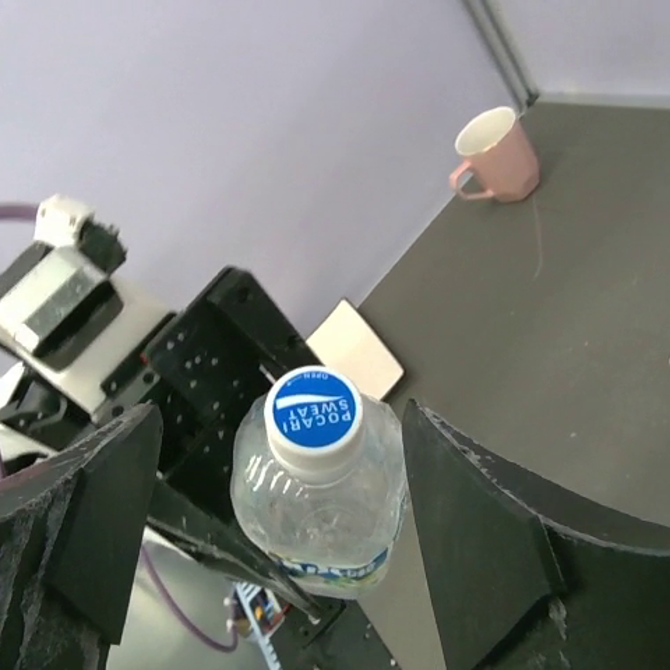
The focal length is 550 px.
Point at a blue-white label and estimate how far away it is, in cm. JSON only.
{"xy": [316, 404], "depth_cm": 16.3}
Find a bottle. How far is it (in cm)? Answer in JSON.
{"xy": [318, 482], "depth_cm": 17.2}
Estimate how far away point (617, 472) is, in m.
0.498
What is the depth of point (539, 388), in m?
0.595
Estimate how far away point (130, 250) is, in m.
0.753
